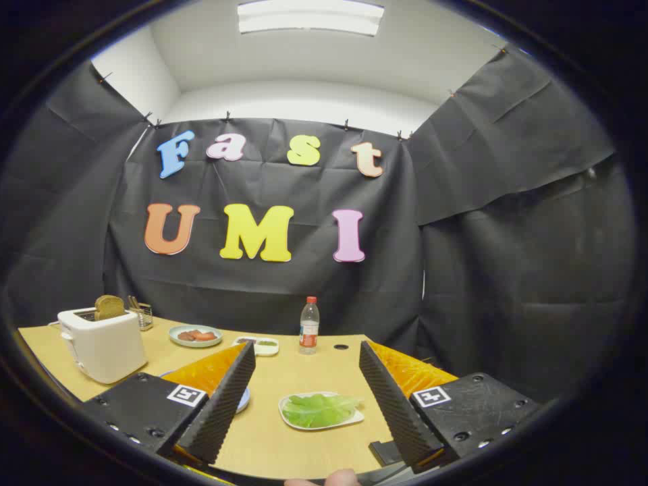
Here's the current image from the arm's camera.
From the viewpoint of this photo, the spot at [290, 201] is 44.3 in away.
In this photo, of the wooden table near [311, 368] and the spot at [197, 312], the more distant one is the spot at [197, 312].
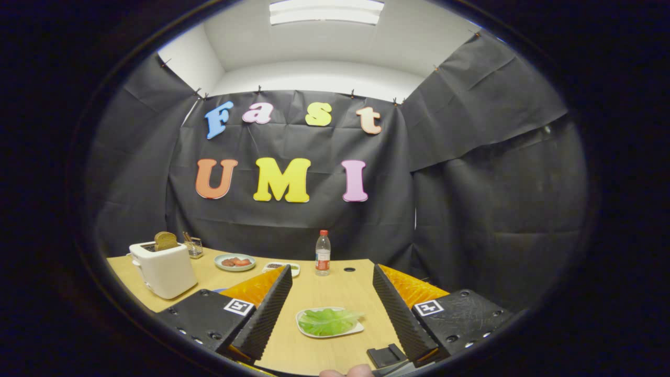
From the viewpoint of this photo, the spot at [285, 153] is 41.6 in away.
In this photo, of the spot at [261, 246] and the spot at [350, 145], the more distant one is the spot at [350, 145].
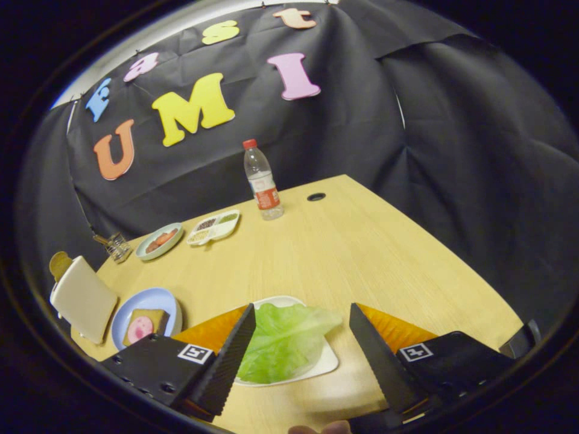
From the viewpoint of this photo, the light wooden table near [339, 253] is 12.0 in away.
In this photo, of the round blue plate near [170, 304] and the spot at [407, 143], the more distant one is the spot at [407, 143].
